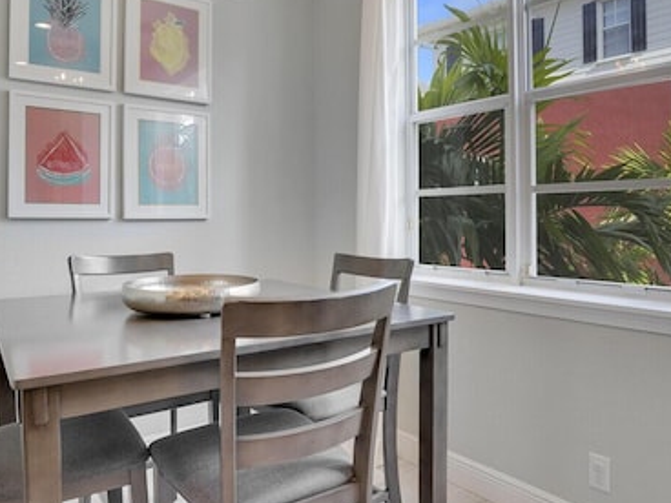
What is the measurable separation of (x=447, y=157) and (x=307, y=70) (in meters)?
1.14

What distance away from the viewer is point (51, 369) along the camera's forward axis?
42.7 inches

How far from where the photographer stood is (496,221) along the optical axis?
97.3 inches

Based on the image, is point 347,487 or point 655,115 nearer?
point 347,487

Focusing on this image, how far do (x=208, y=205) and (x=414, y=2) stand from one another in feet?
4.91

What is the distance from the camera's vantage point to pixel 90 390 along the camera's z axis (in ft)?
3.69

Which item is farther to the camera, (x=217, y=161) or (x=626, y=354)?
(x=217, y=161)

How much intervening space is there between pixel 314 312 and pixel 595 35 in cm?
168

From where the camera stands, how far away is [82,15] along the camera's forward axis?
2494 millimetres

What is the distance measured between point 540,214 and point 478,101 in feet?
1.94

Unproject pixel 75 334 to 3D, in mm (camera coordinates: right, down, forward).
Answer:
(-628, 197, 1389)

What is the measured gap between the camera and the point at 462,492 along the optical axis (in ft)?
8.03

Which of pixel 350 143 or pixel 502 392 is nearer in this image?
pixel 502 392

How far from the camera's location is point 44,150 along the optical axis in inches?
95.7

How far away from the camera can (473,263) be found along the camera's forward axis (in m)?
2.59

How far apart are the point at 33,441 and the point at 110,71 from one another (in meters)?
1.96

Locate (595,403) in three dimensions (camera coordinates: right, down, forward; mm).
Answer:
(909, 528, 2004)

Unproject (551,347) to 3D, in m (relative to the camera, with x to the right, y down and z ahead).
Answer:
(0.81, 0.35, 2.13)

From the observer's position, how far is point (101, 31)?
255 cm

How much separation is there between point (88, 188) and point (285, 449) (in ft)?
5.94

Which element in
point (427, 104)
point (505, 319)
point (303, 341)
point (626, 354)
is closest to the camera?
point (303, 341)

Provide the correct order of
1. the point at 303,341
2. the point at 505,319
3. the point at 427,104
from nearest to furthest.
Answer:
the point at 303,341 < the point at 505,319 < the point at 427,104

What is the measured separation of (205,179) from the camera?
2917 mm
